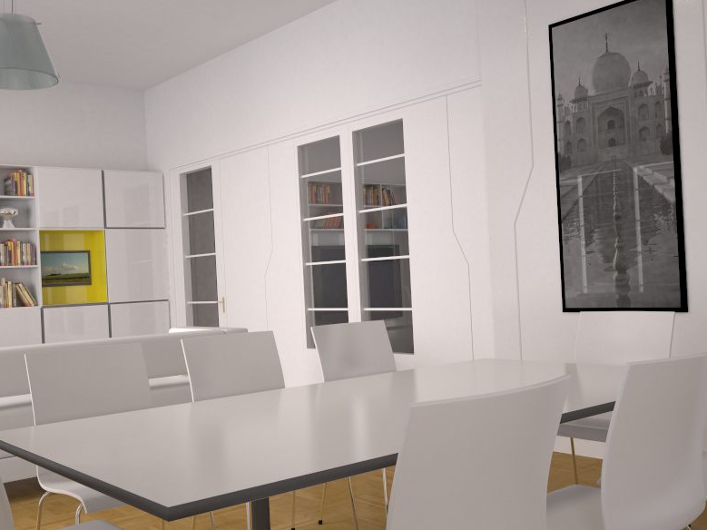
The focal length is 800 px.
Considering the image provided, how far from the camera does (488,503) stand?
158 cm

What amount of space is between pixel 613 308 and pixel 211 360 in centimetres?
251

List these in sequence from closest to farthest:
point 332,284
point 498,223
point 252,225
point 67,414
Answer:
point 67,414 < point 498,223 < point 332,284 < point 252,225

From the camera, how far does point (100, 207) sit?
8.70m

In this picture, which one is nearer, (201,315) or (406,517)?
(406,517)

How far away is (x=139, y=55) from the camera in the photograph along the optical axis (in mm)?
8068

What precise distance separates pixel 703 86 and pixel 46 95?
22.6 feet

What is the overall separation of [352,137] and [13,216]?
3.81 metres

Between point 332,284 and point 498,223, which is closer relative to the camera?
point 498,223

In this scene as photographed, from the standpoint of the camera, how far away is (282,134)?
7437mm

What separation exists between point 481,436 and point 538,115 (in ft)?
13.0

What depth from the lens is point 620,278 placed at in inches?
186

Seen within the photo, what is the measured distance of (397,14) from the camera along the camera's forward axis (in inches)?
248

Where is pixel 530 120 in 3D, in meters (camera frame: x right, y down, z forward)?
(1.12, -0.92, 5.20)

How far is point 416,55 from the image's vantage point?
6156mm

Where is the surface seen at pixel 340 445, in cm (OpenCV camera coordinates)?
(-3, 46, 207)

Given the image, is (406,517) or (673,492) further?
(673,492)

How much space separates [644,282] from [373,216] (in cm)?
254

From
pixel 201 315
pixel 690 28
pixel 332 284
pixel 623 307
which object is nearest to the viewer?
pixel 690 28

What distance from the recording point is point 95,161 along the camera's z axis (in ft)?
29.8

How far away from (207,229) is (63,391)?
6.49m

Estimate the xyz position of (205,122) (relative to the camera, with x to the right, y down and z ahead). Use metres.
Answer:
(-1.57, -1.52, 8.50)

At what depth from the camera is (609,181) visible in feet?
15.6
